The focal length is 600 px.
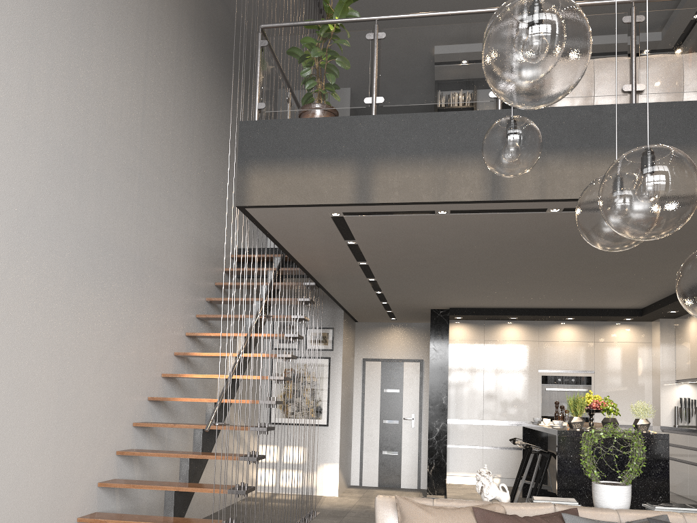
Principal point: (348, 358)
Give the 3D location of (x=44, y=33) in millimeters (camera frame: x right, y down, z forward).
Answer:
(-1975, -2110, 3872)

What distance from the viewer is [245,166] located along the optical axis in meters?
4.07

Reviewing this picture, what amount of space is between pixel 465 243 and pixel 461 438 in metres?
4.12

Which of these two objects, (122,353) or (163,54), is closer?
(122,353)

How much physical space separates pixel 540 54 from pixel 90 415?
4.11 m

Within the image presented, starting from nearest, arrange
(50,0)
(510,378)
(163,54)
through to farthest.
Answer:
(50,0) → (163,54) → (510,378)

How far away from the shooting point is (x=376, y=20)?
4093 millimetres

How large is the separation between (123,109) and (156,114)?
1.95 ft

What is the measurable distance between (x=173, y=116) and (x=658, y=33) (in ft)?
13.6

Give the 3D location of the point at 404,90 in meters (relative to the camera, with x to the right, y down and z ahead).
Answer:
(0.38, -1.81, 4.02)

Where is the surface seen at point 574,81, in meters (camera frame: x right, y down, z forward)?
(0.49, -0.60, 1.30)

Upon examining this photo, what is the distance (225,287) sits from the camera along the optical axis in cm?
698

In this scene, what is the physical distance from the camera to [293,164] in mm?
4022

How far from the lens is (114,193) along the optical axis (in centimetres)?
473

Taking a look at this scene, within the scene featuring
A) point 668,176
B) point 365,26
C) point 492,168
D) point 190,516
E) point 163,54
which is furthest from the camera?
point 365,26

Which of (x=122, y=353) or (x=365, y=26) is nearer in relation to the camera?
(x=122, y=353)

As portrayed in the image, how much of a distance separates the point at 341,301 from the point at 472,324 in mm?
1980

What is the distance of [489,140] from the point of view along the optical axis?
6.06 feet

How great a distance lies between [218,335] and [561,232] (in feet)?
11.1

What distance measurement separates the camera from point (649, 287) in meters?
6.31

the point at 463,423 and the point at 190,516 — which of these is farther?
the point at 463,423

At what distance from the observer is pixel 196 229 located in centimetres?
630

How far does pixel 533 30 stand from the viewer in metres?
1.23
